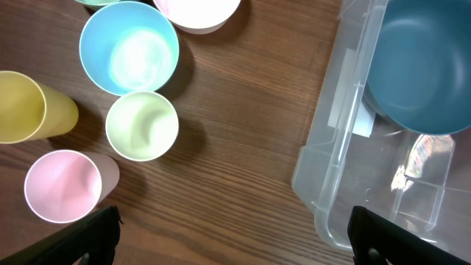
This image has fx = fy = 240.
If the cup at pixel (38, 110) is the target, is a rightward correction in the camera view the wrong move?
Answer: yes
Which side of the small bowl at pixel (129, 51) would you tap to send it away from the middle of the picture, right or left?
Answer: right
